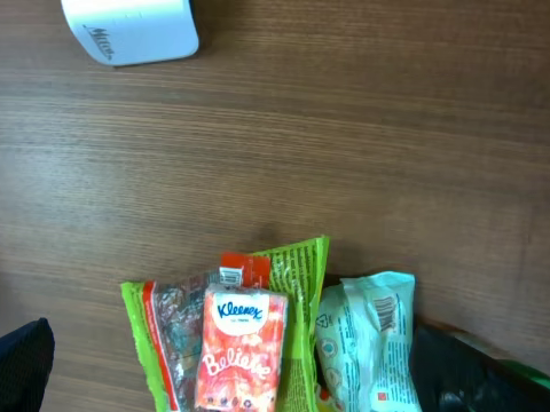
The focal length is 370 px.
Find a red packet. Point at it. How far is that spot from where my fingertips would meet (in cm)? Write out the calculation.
Where the fingertips would meet: pixel (230, 341), depth ~ 9.5 cm
Red packet: pixel (238, 373), depth ~ 22.1 cm
Forward = object depth - fingertip depth = 22.1 - 9.5 = 12.6 cm
Right of the fingertips ~ 0.5 cm
Down from the fingertips ~ 6.6 cm
Total distance = sqrt(forward**2 + right**2 + down**2) = sqrt(12.6**2 + 0.5**2 + 6.6**2) = 14.2 cm
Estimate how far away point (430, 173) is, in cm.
27.9
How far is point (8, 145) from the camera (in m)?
0.319
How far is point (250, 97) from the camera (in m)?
0.298
